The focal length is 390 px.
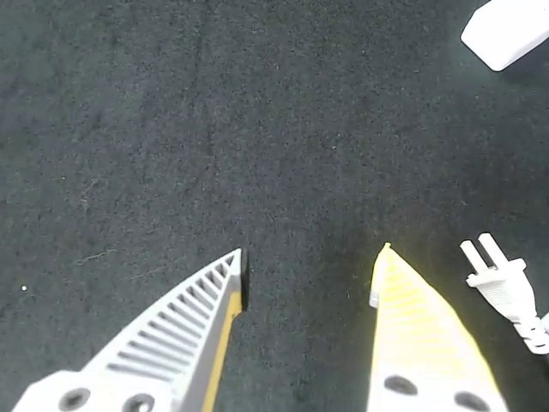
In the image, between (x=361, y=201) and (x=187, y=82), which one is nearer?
(x=361, y=201)

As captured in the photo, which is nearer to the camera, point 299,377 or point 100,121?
point 299,377

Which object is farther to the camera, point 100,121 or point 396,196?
point 100,121

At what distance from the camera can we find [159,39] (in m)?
0.228

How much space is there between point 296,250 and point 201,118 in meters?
0.088

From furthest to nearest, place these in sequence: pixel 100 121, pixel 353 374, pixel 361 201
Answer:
pixel 100 121, pixel 361 201, pixel 353 374

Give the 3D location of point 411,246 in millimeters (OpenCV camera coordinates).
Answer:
(69, 22, 185)

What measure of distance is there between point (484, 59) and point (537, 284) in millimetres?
115

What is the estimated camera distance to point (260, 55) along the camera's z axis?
0.721 ft

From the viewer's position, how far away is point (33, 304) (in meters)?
0.192

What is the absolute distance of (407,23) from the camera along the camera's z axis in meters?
0.217

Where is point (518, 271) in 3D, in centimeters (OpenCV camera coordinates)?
(10.2, 2.9, 15.8)

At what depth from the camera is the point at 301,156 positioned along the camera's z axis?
0.660 feet

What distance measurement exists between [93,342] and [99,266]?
0.116 feet

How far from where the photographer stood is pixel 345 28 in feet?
0.721

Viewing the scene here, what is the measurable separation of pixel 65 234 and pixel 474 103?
8.67 inches

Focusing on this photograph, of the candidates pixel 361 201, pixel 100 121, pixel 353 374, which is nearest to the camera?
pixel 353 374

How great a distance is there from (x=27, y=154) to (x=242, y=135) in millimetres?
118

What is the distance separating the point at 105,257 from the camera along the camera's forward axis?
0.195 meters

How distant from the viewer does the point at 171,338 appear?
92mm

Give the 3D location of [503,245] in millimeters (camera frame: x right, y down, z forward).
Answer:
(110, 21, 181)

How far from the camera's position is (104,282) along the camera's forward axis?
7.56 inches

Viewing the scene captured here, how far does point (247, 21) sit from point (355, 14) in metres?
0.062
